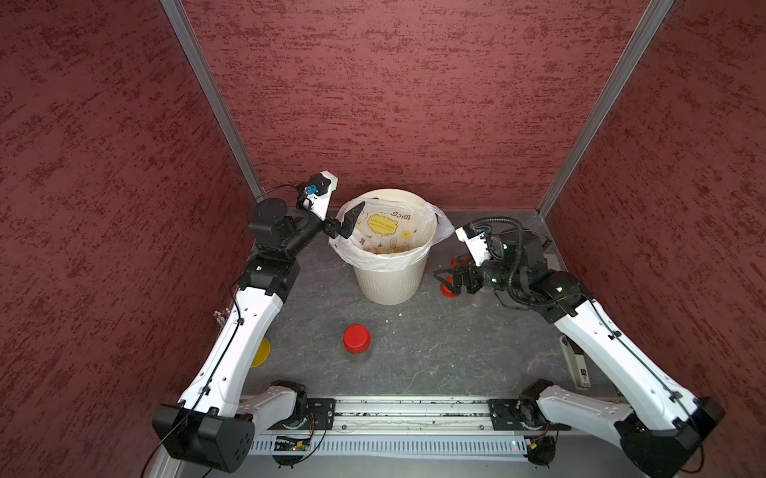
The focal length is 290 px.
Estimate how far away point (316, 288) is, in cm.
99.4
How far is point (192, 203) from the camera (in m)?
0.811
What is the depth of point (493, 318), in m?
0.930
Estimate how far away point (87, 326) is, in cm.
53.4
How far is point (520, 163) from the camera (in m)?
1.094
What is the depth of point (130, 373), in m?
0.621
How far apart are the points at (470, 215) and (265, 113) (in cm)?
85.9
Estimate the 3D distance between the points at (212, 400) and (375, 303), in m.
0.600
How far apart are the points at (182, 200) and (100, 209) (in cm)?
21.7
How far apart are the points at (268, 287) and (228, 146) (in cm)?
74.5
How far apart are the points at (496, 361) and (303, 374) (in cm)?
56.3
